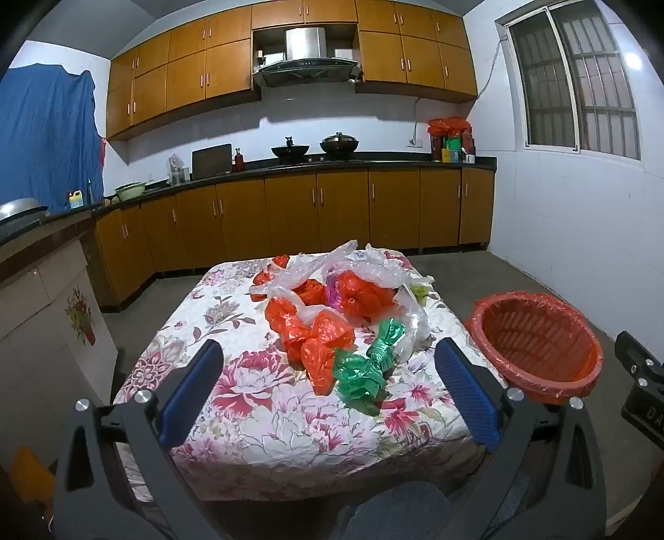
Determine the physical width of the orange-red bag seen at 316,345. I need it in centimeters. Digits only. 3.6
Depth reading at the green bag seen at 367,370? I need it in centimeters. Digits only. 27.8
Tell me the distance from the camera to the orange-red bag seen at 316,345. I need it in centimeters. Digits only. 31.6
